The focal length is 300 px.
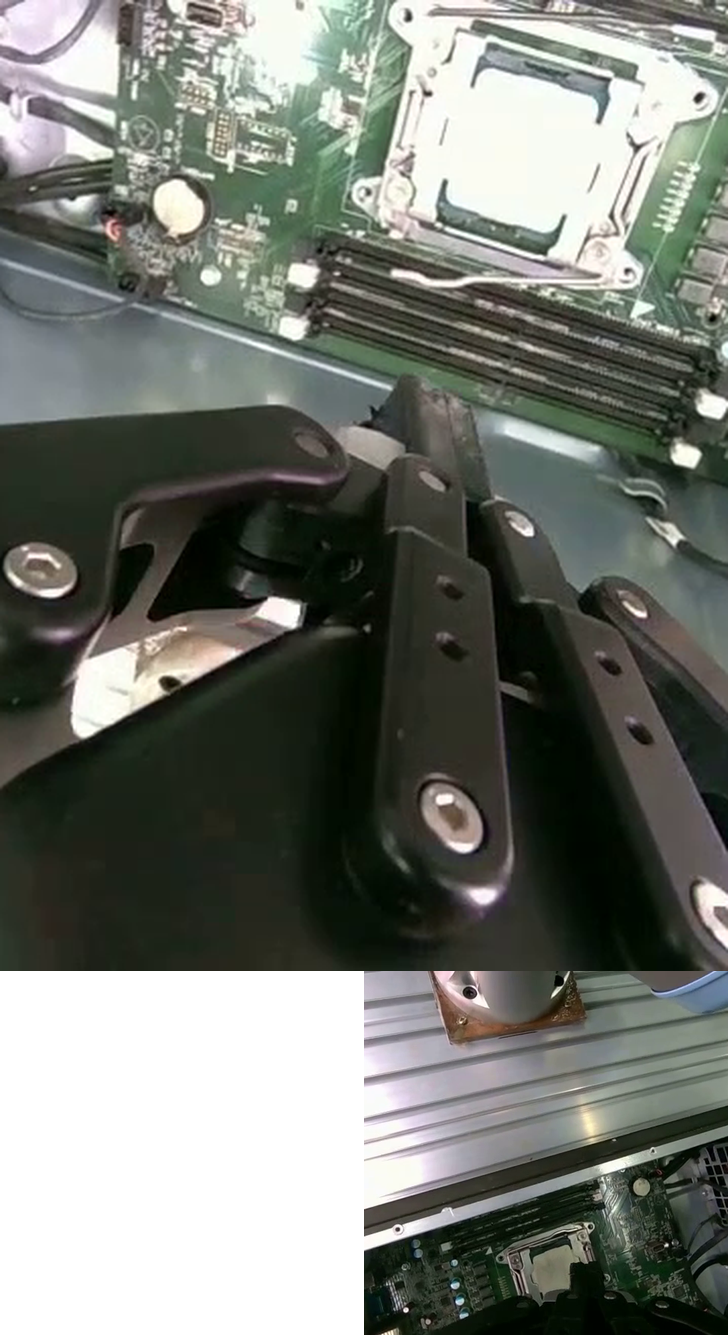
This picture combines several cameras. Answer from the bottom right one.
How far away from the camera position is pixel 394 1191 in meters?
0.31

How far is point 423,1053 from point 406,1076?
3.0 cm

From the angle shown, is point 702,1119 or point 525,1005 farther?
point 525,1005

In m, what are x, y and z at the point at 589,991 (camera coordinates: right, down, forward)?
(0.053, -0.201, 0.371)

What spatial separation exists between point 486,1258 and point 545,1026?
0.26 meters

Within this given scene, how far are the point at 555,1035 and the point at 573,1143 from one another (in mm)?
132

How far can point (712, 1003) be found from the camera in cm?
19.2

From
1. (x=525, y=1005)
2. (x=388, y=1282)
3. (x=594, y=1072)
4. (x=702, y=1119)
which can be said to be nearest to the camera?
(x=702, y=1119)

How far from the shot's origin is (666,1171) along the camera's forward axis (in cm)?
34.4

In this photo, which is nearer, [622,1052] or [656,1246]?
[656,1246]

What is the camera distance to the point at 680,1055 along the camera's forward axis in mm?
383

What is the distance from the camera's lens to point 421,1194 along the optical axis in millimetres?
148

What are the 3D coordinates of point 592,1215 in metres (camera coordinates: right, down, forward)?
(0.049, 0.066, 0.314)

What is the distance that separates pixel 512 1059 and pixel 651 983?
180 mm

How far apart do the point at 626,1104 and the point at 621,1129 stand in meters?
0.03

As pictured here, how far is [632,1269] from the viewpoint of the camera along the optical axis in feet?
1.03

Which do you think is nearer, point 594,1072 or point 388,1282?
point 388,1282

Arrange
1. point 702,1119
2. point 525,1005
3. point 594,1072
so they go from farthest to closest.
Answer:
point 594,1072 > point 525,1005 > point 702,1119

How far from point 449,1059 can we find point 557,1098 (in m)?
0.13

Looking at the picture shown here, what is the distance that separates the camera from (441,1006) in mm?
329

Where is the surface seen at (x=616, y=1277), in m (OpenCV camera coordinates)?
(0.074, 0.132, 0.310)

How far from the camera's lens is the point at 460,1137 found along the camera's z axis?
1.078ft

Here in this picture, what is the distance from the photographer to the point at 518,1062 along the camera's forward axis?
1.140ft
